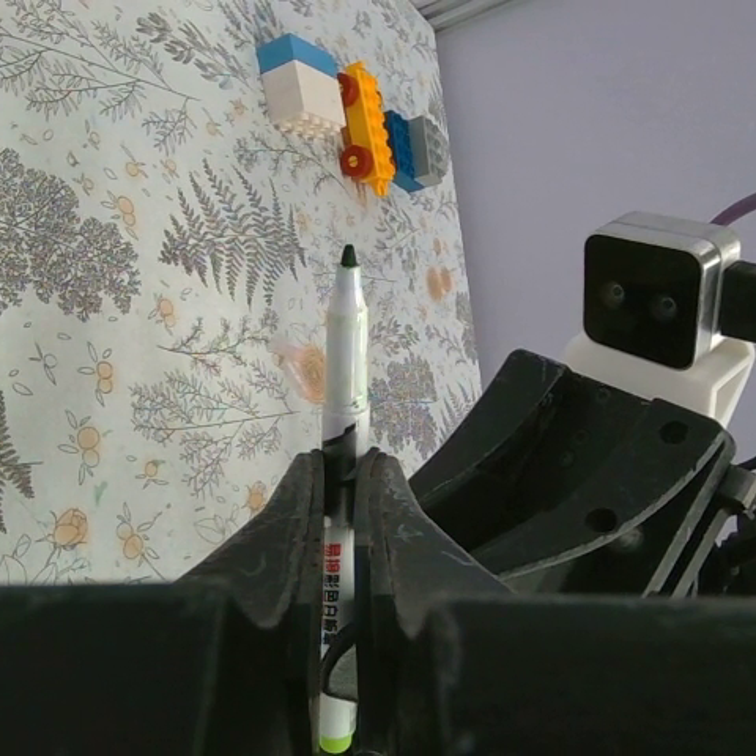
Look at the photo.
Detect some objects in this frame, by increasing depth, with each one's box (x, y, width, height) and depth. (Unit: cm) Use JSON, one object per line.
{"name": "white toy block", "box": [261, 61, 85, 78], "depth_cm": 49.9}
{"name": "blue toy block", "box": [257, 33, 82, 46], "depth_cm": 50.0}
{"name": "blue toy block", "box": [384, 110, 40, 82], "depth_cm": 67.6}

